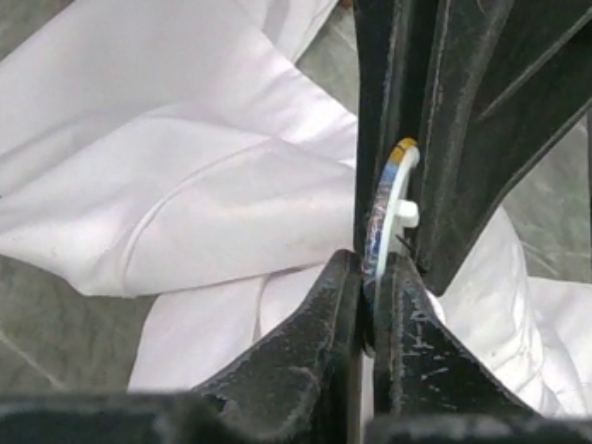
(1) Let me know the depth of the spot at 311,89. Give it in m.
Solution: roughly 0.405 m
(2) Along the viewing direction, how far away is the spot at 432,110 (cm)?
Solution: roughly 14.2 cm
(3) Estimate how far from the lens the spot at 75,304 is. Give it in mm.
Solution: roughly 355 mm
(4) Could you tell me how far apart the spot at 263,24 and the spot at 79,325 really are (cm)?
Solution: roughly 21.8 cm
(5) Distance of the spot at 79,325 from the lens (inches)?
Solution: roughly 13.8 in
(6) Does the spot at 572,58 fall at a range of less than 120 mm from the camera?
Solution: no
